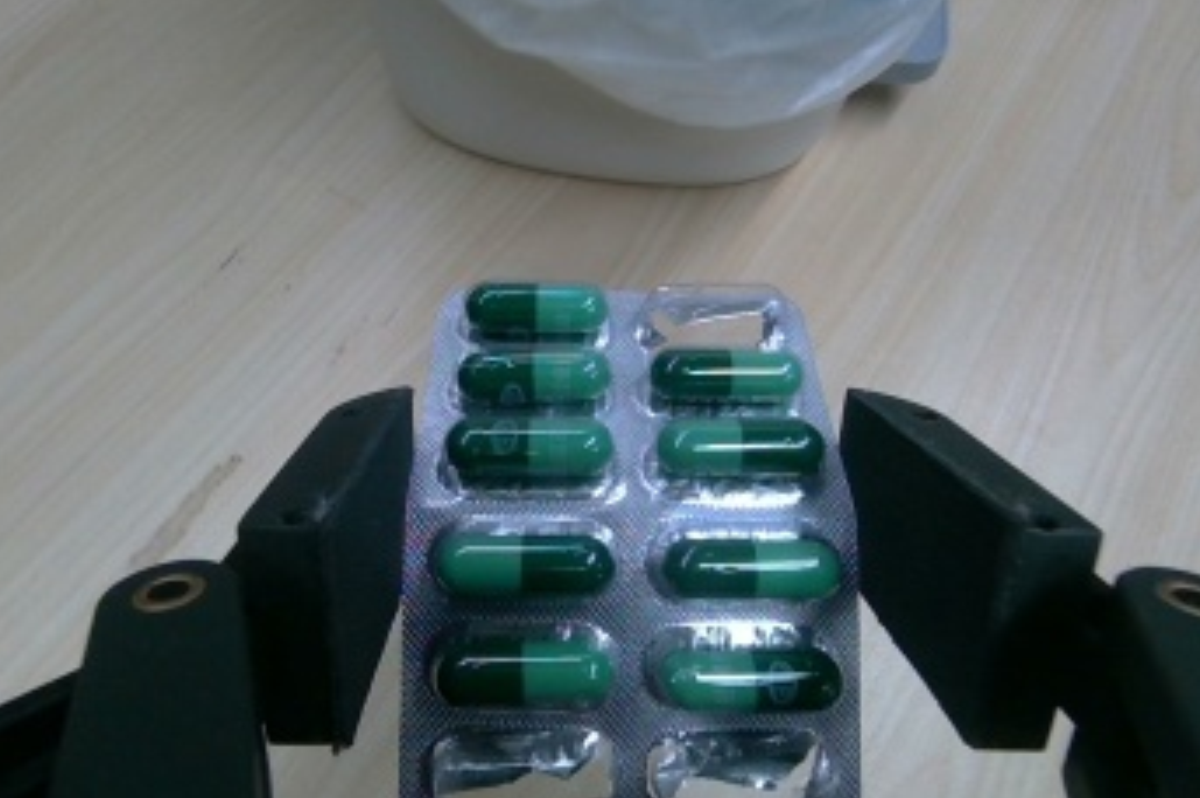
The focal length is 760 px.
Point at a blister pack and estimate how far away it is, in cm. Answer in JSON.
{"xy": [627, 673], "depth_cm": 7.9}
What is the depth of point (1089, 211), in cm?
27.7
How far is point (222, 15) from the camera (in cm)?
32.7
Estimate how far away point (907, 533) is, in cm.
8.2
